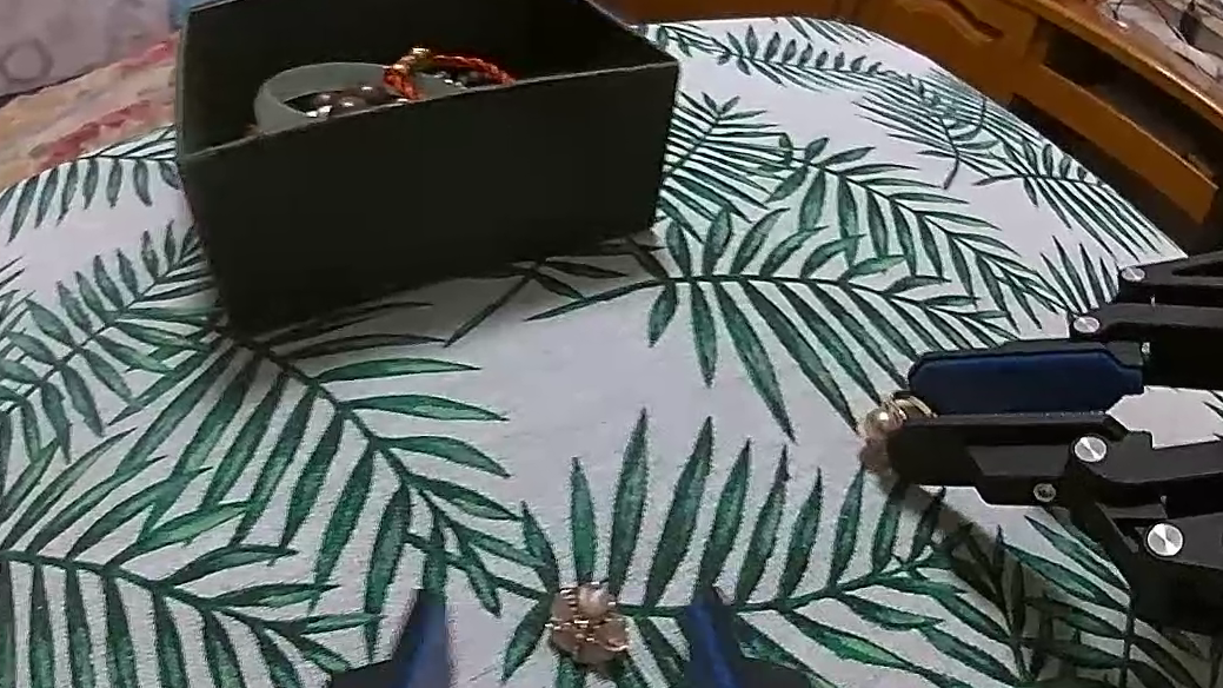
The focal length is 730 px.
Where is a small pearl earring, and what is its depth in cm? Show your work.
Pixel: (586, 628)
Opposite edges: (561, 590), (610, 664)
Size in the image = sqrt((610 - 561)^2 + (664 - 590)^2) = 89 px
Physical size ≈ 1.7 cm
Distance from the camera = focal length * physical size / size in the image = 730 * 1.7 / 89 = 13.9 cm
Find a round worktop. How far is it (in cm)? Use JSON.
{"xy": [360, 475], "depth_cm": 15.4}
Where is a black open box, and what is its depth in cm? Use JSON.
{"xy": [431, 157], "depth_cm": 16.2}
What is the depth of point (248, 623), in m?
0.130
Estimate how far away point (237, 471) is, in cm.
15.2
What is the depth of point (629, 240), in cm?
21.2
